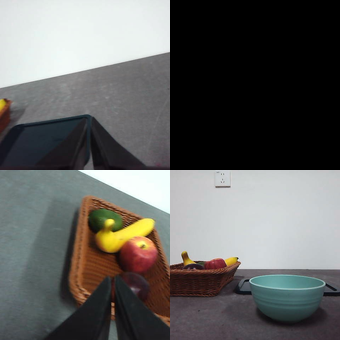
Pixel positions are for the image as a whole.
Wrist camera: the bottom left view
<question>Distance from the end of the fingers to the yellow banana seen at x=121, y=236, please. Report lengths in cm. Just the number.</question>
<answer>30.9</answer>
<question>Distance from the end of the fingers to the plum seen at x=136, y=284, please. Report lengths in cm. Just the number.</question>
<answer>20.7</answer>
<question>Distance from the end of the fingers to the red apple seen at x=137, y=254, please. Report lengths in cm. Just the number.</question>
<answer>26.6</answer>
